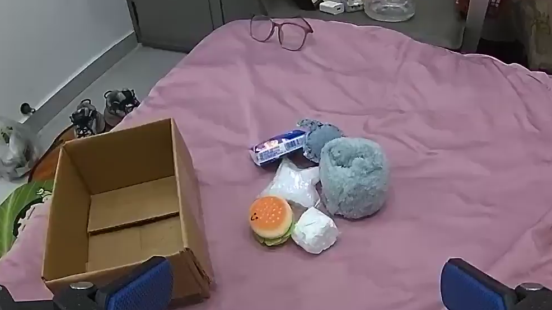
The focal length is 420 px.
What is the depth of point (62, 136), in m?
1.342
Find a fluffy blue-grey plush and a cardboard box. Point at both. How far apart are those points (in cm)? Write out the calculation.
Fluffy blue-grey plush: pixel (354, 168), depth ≈ 45.4 cm
Cardboard box: pixel (126, 193), depth ≈ 52.2 cm
Offset across the image ≈ 29.4 cm
Depth offset = 52.2 - 45.4 = 6.8 cm
Total distance = √(offset across the image² + depth offset²) = √(29.4² + 6.8²) = 30.2 cm
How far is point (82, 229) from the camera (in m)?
0.459
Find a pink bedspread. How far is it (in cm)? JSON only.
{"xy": [518, 170], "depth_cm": 50.8}
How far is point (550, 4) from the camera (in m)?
0.855
